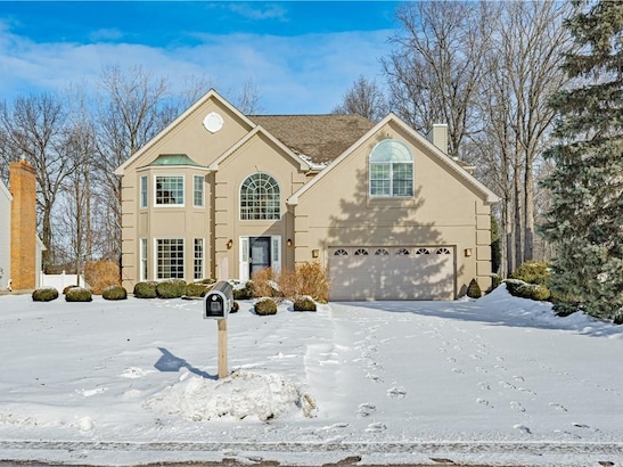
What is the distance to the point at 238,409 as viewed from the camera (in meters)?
6.20

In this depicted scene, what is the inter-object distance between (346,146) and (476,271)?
818 centimetres

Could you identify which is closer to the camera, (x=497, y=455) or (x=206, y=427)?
(x=497, y=455)

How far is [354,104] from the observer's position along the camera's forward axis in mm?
44195

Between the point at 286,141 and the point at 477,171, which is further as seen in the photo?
the point at 477,171

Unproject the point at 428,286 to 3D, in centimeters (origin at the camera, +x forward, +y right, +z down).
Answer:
(2094, 446, 201)

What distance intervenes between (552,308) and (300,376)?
30.8ft

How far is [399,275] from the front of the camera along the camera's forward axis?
20960 mm

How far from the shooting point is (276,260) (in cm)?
2300

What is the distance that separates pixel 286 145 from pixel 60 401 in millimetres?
19519

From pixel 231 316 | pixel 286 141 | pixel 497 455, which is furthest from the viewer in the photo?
pixel 286 141

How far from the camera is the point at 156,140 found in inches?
957

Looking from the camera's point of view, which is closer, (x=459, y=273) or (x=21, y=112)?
(x=459, y=273)

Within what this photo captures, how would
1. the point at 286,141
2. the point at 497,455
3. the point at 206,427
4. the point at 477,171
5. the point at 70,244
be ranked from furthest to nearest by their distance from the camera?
the point at 70,244 > the point at 477,171 > the point at 286,141 > the point at 206,427 > the point at 497,455

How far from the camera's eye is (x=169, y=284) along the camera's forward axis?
19.7m

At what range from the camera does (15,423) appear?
5951 mm

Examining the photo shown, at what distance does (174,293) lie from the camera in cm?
1937

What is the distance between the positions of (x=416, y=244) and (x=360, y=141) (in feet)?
14.5

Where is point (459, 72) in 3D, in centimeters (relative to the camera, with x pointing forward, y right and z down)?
(3248, 874, -951)

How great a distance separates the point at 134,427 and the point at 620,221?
10644mm

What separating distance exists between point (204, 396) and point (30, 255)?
26.9m

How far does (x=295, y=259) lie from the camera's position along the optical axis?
20904mm

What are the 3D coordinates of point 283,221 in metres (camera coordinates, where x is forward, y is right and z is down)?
(23.17, -1.19, -0.50)
